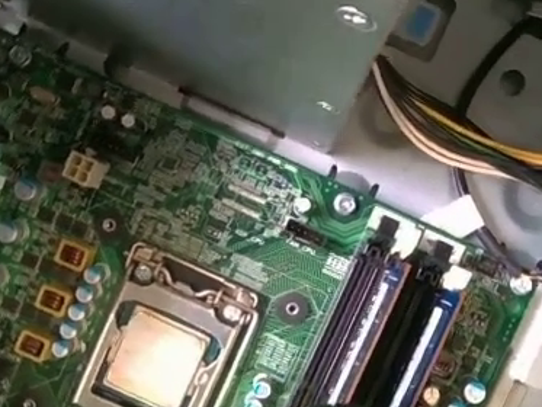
Find the depth of the long thin ram stick at (378, 323). 18.8 centimeters
Work out how far the CPU socket at (160, 364) is from the camera's viewpoint. 20.8 centimeters
If I'm looking through this camera, how far away is the surface at (541, 345)? 21.4 centimeters
Tell me how far into the scene the surface at (202, 371) sits, measured from the camera. 20.8 centimeters
How far apart, point to point, are the surface at (243, 326) and the CPU socket at (160, 364)? 3.3 centimeters
So how far away from us is the surface at (243, 326) in this picture? 20.9 centimeters
What's the z-distance of the surface at (420, 127) from the camera? 20.5 centimeters
